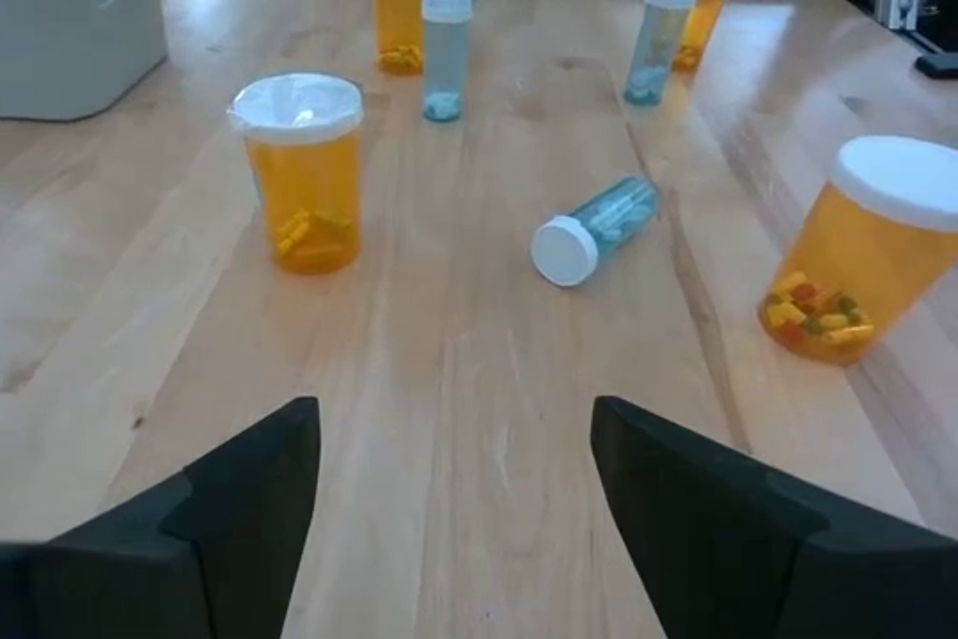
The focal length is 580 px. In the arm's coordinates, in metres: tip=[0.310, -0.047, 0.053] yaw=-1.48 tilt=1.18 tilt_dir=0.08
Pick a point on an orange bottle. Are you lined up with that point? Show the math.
Orange bottle: at (882, 242)
Going straight down, the gripper lands at: (439, 569)
Offset right in the picture ≈ 0.132 m
Offset up in the picture ≈ 0.074 m
Picture right, in the arm's axes = (cos(yaw), sin(yaw)) = (cos(-1.48), sin(-1.48)) = (0.091, -0.996)
Picture up, in the arm's axes = (-sin(yaw), cos(yaw)) = (0.996, 0.091)
Move = offset right × picture right + offset up × picture up = 0.132 × (0.091, -0.996) + 0.074 × (0.996, 0.091) = (0.086, -0.125) m
New position = tip + move = (0.310, -0.047) + (0.086, -0.125) = (0.396, -0.172) m
Length of the move = √(0.086² + (-0.125)²) = 0.152 m
Lined up (within 0.02 m)? 0.152 ≥ 0.02, so no
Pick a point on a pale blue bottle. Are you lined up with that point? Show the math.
Pale blue bottle: at (664, 27)
Going straight down, the gripper lands at: (439, 569)
Offset right in the picture ≈ 0.134 m
Offset up in the picture ≈ 0.282 m
Picture right, in the arm's axes = (cos(yaw), sin(yaw)) = (cos(-1.48), sin(-1.48)) = (0.091, -0.996)
Picture up, in the arm's axes = (-sin(yaw), cos(yaw)) = (0.996, 0.091)
Move = offset right × picture right + offset up × picture up = 0.134 × (0.091, -0.996) + 0.282 × (0.996, 0.091) = (0.293, -0.108) m
New position = tip + move = (0.310, -0.047) + (0.293, -0.108) = (0.603, -0.155) m
Length of the move = √(0.293² + (-0.108)²) = 0.312 m
Lined up (within 0.02 m)? 0.312 ≥ 0.02, so no
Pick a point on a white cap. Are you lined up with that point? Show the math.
White cap: at (298, 107)
Going straight down, the gripper lands at: (439, 569)
Offset right in the picture ≈ -0.048 m
Offset up in the picture ≈ 0.128 m
Picture right, in the arm's axes = (cos(yaw), sin(yaw)) = (cos(-1.48), sin(-1.48)) = (0.091, -0.996)
Picture up, in the arm's axes = (-sin(yaw), cos(yaw)) = (0.996, 0.091)
Move = offset right × picture right + offset up × picture up = -0.048 × (0.091, -0.996) + 0.128 × (0.996, 0.091) = (0.123, 0.059) m
New position = tip + move = (0.310, -0.047) + (0.123, 0.059) = (0.433, 0.012) m
Length of the move = √(0.123² + 0.059²) = 0.136 m
Lined up (within 0.02 m)? 0.136 ≥ 0.02, so no
